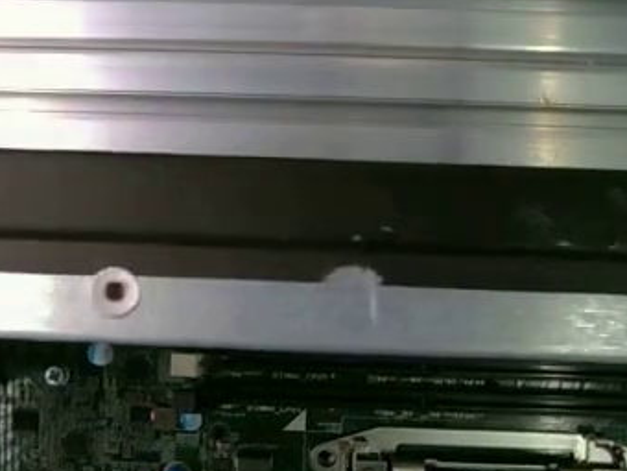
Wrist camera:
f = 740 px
Ranking the spot at 117,202 and the spot at 589,433 by distance from the camera, which comes out farther?
Options: the spot at 117,202 | the spot at 589,433
-> the spot at 589,433
Give the depth of the spot at 308,178 relative to the camera.
Options: 0.070 m | 0.035 m | 0.018 m | 0.137 m
-> 0.070 m
Between the spot at 52,47 and the spot at 609,180, how far is it?
Options: 1.004 m | 0.357 m | 0.212 m | 0.598 m
-> 0.212 m
What depth does the camera see the spot at 414,17 at?
Options: 0.252 m | 0.139 m
-> 0.252 m
